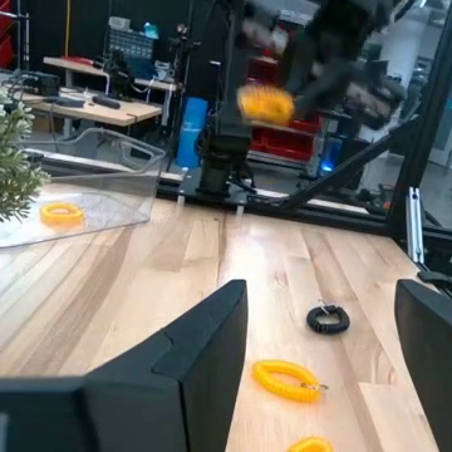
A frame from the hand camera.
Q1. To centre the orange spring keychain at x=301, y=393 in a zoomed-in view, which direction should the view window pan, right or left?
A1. right

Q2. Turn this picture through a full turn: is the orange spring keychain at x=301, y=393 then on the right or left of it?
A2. right

